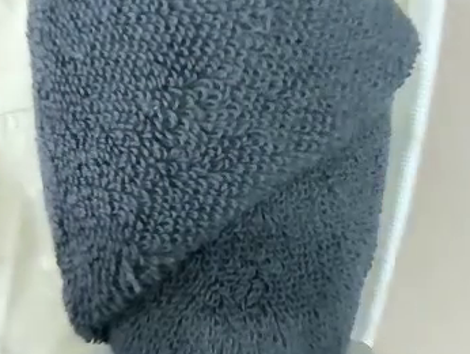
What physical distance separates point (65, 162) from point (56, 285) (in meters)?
0.290

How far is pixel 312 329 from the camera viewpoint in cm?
9.6

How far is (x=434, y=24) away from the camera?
0.464ft

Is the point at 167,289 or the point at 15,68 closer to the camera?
the point at 167,289

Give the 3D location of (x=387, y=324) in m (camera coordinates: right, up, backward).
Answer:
(0.104, -0.099, -0.313)

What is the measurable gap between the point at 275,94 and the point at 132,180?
2.9 cm

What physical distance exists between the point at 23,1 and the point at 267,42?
23.1cm

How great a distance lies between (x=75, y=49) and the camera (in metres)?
0.083

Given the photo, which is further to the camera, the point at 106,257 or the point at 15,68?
the point at 15,68

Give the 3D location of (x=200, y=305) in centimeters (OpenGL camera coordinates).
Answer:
(-0.7, -2.5, -9.2)

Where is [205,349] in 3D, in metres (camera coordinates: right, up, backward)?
(-0.006, -0.034, -0.092)

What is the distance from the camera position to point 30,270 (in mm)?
323

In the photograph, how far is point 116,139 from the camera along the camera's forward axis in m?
0.085

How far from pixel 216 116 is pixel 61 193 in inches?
1.35

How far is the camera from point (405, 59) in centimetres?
9.7

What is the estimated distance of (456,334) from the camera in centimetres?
30.1

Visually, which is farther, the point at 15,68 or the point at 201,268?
the point at 15,68

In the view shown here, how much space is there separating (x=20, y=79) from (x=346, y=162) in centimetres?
24.4

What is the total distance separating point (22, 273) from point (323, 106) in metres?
0.288

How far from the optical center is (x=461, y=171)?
0.266 m

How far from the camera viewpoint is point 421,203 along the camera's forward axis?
0.279 m
